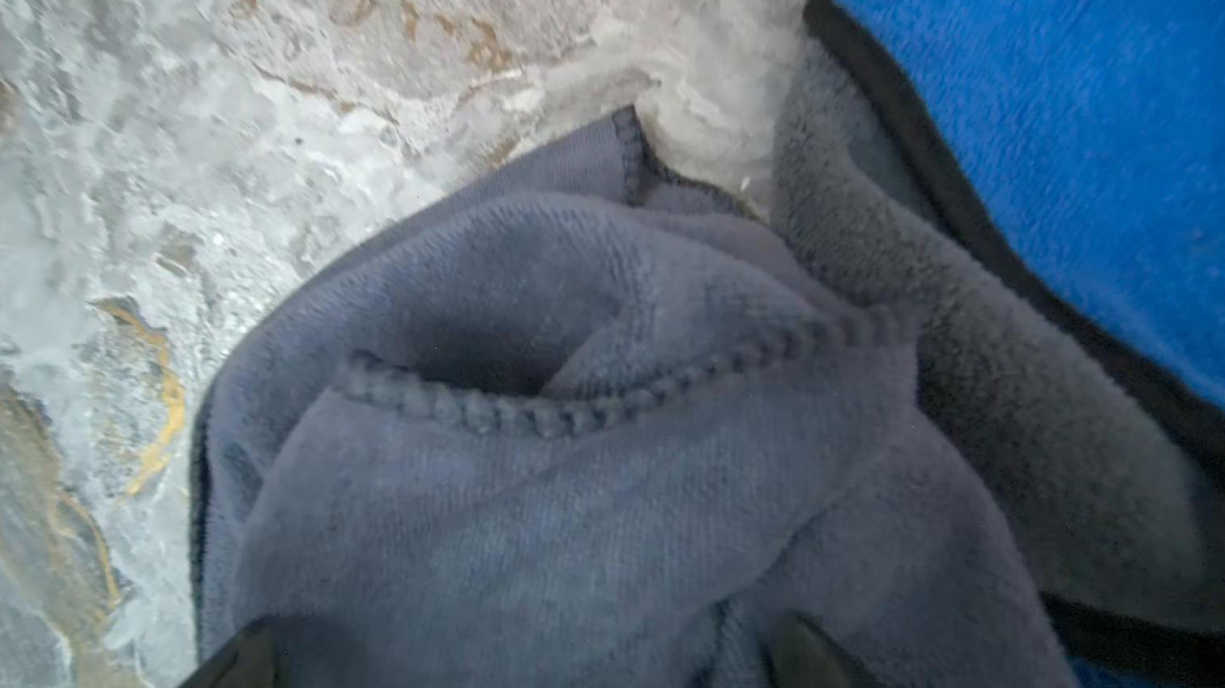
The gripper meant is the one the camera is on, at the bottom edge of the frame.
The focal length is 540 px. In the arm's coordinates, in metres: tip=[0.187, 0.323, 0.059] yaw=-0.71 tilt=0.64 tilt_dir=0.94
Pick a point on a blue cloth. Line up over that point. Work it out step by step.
Blue cloth: pixel (1091, 117)
Going straight down, the gripper lands at: (544, 586)
Offset right in the picture ≈ 0.114 m
Offset up in the picture ≈ 0.098 m
Picture right, in the arm's axes = (cos(yaw), sin(yaw)) = (cos(-0.71), sin(-0.71)) = (0.758, -0.652)
Picture up, in the arm's axes = (-sin(yaw), cos(yaw)) = (0.652, 0.758)
Move = offset right × picture right + offset up × picture up = 0.114 × (0.758, -0.652) + 0.098 × (0.652, 0.758) = (0.150, 0.000) m
New position = tip + move = (0.187, 0.323) + (0.150, 0.000) = (0.337, 0.323) m
Distance to move = √(0.150² + 0.000²) = 0.150 m
Lined up to begin with (within 0.02 m)? 0.150 ≥ 0.02, so no
